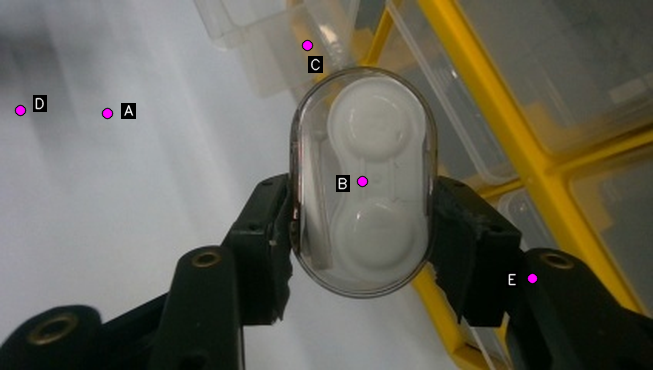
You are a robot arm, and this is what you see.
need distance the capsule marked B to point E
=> As the crow flies, the capsule marked B to point E is 3.9 cm.
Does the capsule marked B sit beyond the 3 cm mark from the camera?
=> Yes
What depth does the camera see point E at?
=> Point E lies at roughly 6.2 cm from the camera.
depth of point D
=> Point D lies at roughly 33.9 cm from the camera.
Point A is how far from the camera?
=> Point A appears at a camera distance of 34.7 cm.
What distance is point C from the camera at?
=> Along the camera's viewing axis, point C is 22.7 cm out.
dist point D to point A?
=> The straight-line distance between point D and point A is 8.3 cm.
